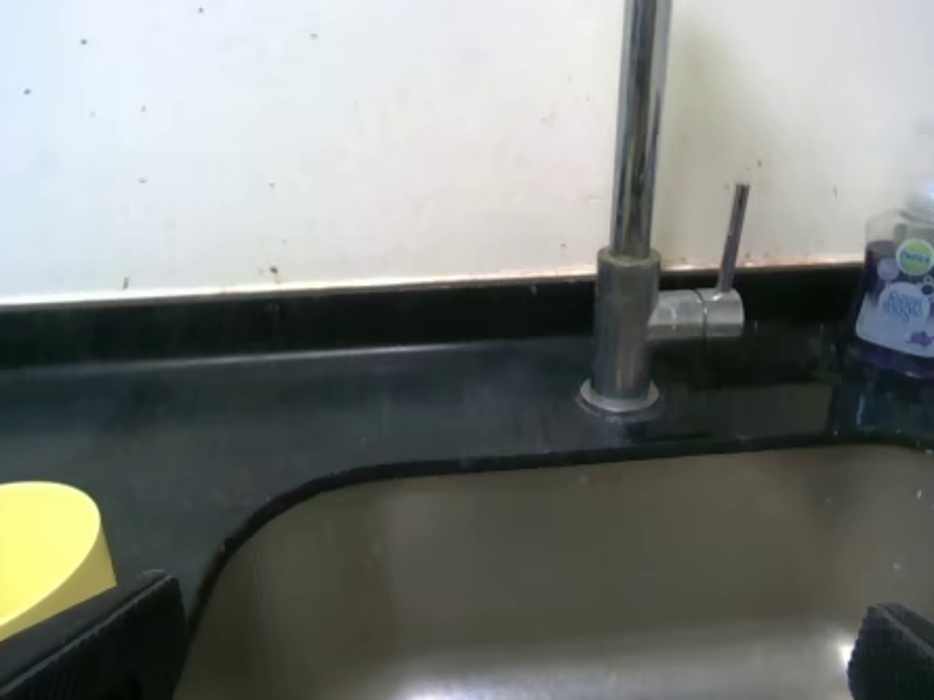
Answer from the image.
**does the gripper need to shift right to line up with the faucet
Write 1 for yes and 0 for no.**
1

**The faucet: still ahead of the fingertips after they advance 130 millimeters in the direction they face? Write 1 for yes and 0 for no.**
1

